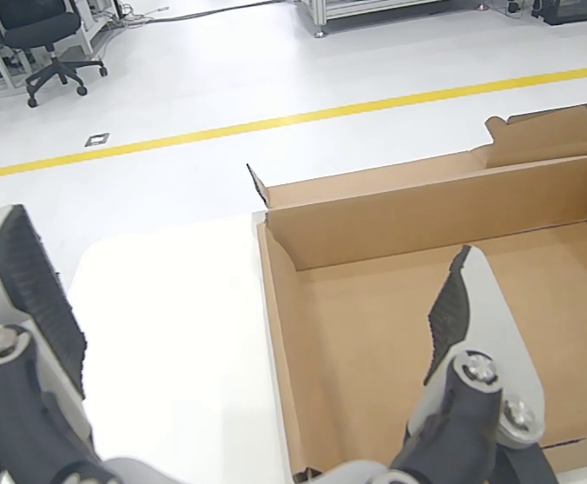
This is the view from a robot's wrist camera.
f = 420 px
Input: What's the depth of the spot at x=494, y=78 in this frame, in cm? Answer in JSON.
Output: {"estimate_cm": 218.9}
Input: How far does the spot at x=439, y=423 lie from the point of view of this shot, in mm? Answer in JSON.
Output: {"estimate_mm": 81}
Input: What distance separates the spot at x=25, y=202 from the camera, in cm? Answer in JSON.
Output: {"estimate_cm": 180.0}
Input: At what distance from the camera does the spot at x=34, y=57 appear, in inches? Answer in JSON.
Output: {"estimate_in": 118.0}
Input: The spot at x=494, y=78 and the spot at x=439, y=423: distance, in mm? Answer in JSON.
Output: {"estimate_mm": 2489}
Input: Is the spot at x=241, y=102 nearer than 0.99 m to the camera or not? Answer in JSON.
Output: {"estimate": false}
